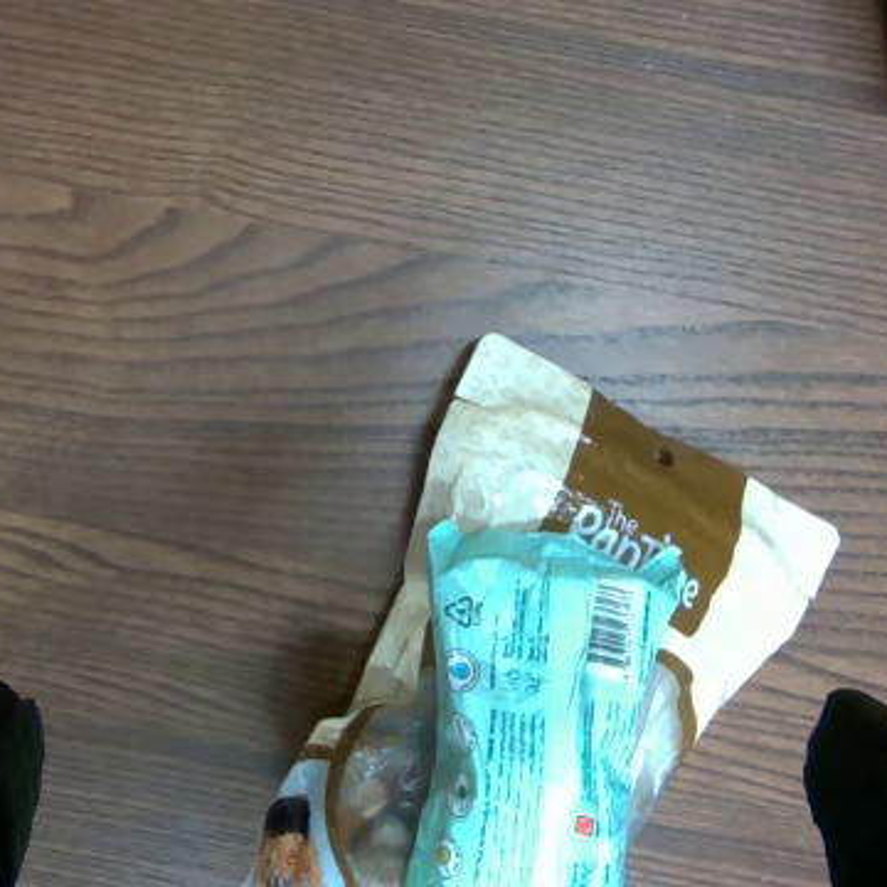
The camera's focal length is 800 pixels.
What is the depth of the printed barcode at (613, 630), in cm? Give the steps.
True span ~ 2.5 cm
Opposite edges: (609, 666), (620, 584)
Span in the image = sqrt((620 - 609)**2 + (666 - 584)**2) = 83 px
Distance = focal length * true span / span in the image = 800 * 2.5 / 83 = 24.1 cm
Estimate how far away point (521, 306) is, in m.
0.297
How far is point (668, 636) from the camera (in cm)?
26.4
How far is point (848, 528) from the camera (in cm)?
29.7
